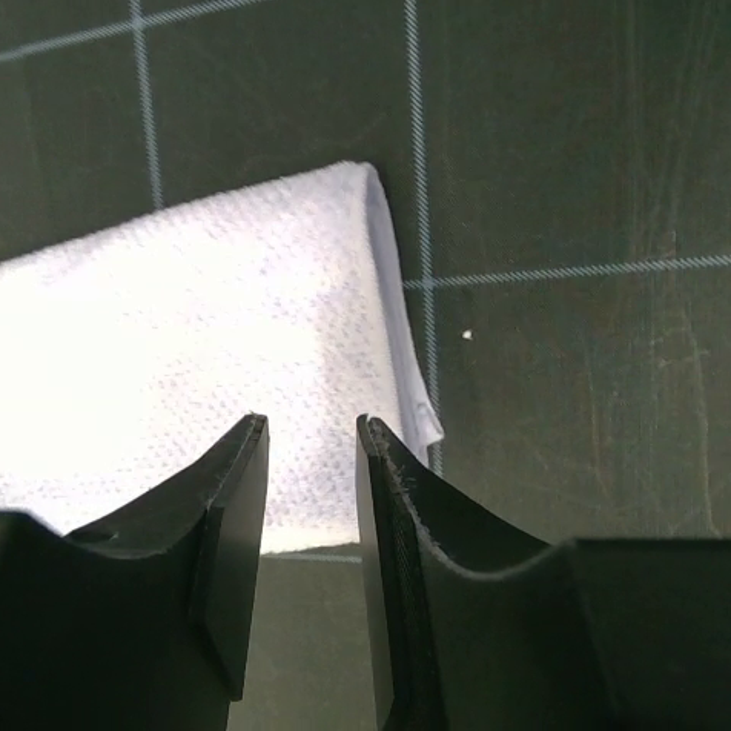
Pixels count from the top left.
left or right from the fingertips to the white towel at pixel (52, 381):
left
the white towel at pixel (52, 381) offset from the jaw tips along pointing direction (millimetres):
66
